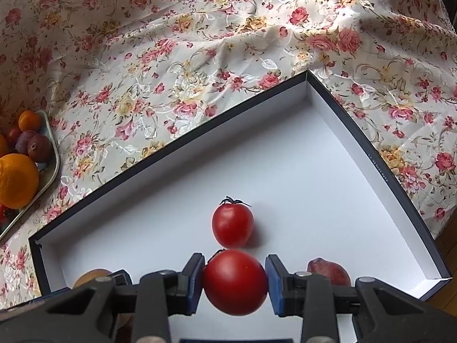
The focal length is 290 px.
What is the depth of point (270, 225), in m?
0.24
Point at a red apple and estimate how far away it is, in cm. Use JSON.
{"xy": [323, 265], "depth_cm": 20.5}
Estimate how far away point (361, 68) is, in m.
0.27
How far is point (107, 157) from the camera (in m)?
0.30
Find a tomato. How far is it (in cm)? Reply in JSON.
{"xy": [234, 278], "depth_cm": 11.4}
